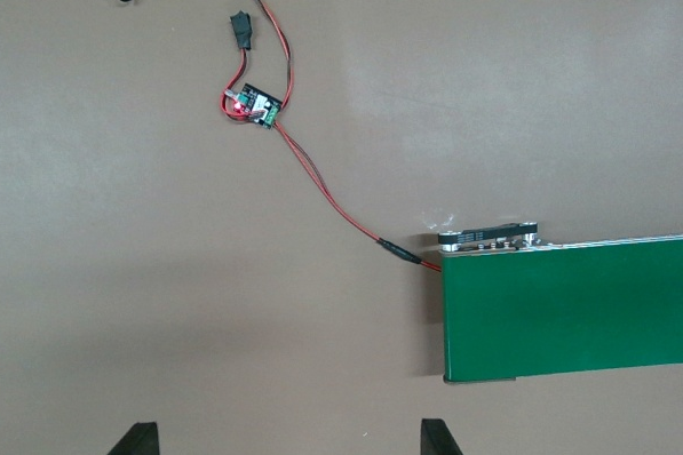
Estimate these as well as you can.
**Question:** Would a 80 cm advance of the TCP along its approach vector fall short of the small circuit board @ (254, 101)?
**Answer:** No

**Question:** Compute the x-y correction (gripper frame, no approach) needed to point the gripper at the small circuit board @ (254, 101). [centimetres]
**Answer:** 6.7 to the left and 21.9 up

